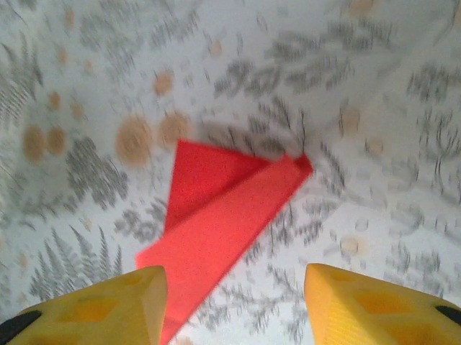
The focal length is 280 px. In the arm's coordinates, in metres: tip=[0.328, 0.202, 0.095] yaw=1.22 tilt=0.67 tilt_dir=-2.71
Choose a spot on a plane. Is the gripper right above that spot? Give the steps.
Plane: pixel (216, 222)
Where the gripper would land: (301, 233)
Gap right in the picture ≈ -0.043 m
Gap up in the picture ≈ 0.008 m
Picture right, in the arm's axes = (cos(yaw), sin(yaw)) = (cos(1.22), sin(1.22)) = (0.344, 0.939)
Picture up, in the arm's axes = (-sin(yaw), cos(yaw)) = (-0.939, 0.344)
Move = gap right × picture right + gap up × picture up = -0.043 × (0.344, 0.939) + 0.008 × (-0.939, 0.344) = (-0.022, -0.038) m
New position = tip + move = (0.328, 0.202) + (-0.022, -0.038) = (0.306, 0.164) m
Length of the move = √((-0.022)² + (-0.038)²) = 0.044 m
Lined up (within 0.02 m)? 0.044 ≥ 0.02, so no
